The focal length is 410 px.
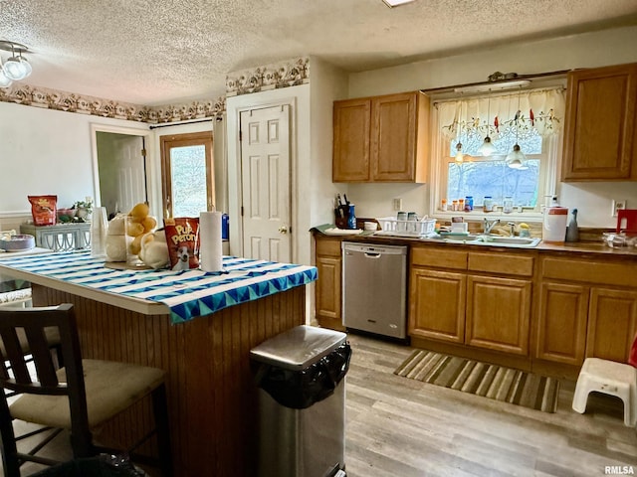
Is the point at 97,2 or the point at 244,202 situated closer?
the point at 97,2

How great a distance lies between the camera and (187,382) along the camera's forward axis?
1.60 meters

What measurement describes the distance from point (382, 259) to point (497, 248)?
89 centimetres

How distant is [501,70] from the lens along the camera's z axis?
137 inches

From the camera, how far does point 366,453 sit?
2.05 meters

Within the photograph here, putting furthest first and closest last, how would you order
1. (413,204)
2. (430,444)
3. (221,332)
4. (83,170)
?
1. (83,170)
2. (413,204)
3. (430,444)
4. (221,332)

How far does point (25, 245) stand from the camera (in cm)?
258

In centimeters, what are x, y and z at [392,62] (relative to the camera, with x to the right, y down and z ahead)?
(69, -165, 384)

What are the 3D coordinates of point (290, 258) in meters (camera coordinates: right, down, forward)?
(-0.28, 0.20, 4.00)

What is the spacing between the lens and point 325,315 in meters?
3.87

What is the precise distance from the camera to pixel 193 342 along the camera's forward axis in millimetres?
1550

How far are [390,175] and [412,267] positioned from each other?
36.4 inches

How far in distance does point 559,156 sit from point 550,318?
4.42 feet

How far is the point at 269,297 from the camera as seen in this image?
1.81m

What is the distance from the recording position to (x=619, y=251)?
262 centimetres

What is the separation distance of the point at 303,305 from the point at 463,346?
1.78 metres

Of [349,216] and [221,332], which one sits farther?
[349,216]

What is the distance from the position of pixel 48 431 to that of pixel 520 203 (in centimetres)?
373

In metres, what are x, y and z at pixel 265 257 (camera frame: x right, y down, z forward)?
(-0.55, 0.20, 4.21)

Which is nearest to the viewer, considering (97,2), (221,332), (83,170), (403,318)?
(221,332)

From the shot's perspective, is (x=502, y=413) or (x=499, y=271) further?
(x=499, y=271)

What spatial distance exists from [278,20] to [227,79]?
1531mm

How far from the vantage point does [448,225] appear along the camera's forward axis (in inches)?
150
